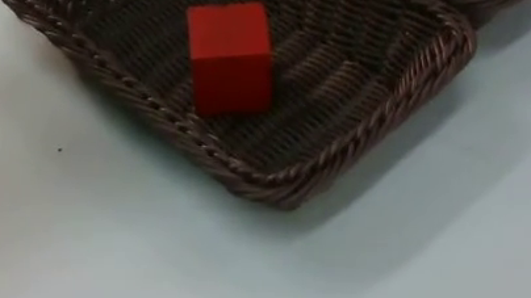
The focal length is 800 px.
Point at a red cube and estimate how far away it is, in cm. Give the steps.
Pixel: (228, 36)
Endpoints: (227, 5), (234, 111)
Span in the image = sqrt((234 - 227)^2 + (111 - 5)^2) = 106 px
Actual span ≈ 6.7 cm
Depth = focal length * actual span / span in the image = 800 * 6.7 / 106 = 50.6 cm
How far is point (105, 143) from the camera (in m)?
0.52
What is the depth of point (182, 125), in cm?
45.0
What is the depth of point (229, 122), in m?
0.51
